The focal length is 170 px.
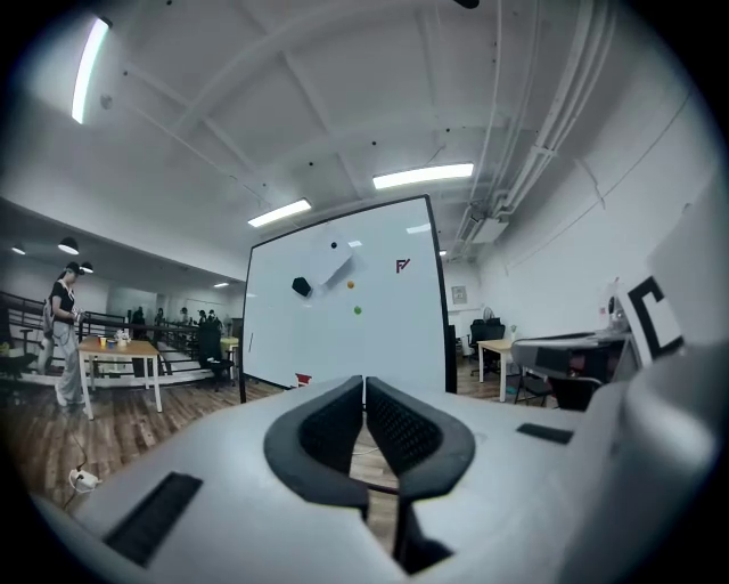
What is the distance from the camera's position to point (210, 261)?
2.809 metres

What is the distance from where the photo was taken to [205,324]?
257.8 cm

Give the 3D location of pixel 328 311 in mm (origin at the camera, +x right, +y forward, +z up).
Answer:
(-167, 789, -90)

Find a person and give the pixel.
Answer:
(66, 337)

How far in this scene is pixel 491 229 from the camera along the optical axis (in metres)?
2.936

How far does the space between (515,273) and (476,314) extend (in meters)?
2.038

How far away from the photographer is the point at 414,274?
672 millimetres

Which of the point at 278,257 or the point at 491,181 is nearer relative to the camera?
the point at 278,257

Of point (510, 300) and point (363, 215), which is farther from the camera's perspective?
point (510, 300)

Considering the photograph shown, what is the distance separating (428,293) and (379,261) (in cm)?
24.8

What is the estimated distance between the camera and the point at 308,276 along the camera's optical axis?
87.6 cm

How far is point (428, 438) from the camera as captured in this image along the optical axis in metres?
0.054

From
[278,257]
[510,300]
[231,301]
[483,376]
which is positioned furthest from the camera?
[231,301]

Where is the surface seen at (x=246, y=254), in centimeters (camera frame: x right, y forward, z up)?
(-291.1, 373.3, 93.5)

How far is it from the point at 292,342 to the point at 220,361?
319.5 cm

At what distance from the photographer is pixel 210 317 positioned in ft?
10.624

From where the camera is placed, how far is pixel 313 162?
244.6cm

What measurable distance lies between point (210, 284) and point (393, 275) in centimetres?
490.8
